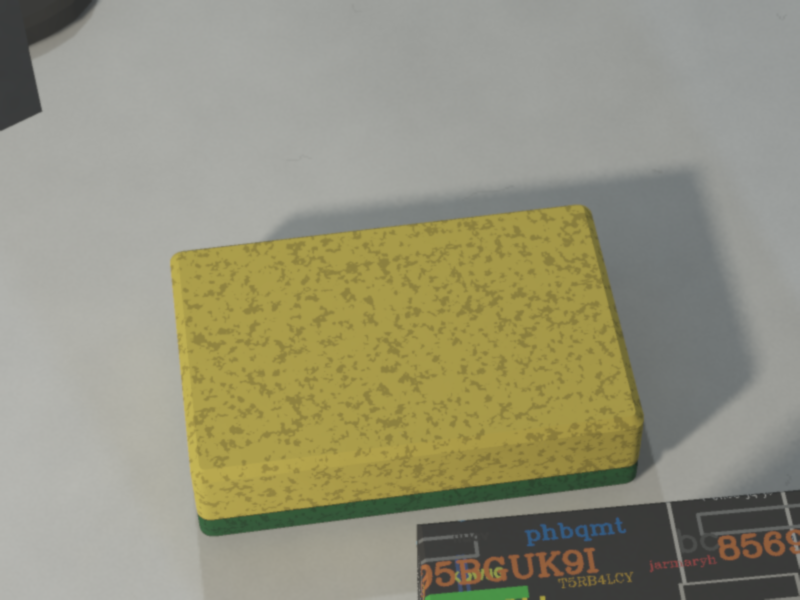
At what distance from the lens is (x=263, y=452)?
441 millimetres

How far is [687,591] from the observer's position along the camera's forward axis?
354mm

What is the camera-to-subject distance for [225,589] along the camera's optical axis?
44.9 centimetres

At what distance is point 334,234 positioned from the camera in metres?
0.476

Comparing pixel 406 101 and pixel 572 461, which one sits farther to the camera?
pixel 406 101

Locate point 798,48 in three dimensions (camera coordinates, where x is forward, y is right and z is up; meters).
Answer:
(0.543, 0.102, 0.064)

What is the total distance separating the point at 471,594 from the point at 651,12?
23.9 cm

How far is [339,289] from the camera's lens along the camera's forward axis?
467 mm

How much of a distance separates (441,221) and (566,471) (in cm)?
6.5

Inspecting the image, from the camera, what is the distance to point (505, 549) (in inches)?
14.16

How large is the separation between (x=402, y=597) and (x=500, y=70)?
0.154 meters

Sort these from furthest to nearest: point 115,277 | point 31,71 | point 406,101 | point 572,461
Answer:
point 406,101 > point 115,277 > point 572,461 > point 31,71

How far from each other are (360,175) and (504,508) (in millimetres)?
101

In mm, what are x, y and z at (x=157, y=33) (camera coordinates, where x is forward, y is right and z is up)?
(549, -63, 69)

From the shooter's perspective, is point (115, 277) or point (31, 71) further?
point (115, 277)

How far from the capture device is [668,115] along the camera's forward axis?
0.530 m

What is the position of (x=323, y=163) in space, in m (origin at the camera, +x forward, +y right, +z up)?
(0.522, -0.019, 0.034)

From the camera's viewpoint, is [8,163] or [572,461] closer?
[572,461]

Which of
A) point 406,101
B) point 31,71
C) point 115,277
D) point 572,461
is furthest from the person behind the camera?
point 406,101

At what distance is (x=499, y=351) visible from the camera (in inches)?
17.95

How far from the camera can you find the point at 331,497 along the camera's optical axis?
17.72 inches

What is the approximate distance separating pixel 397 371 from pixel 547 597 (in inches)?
4.24

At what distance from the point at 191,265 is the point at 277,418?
0.151 feet
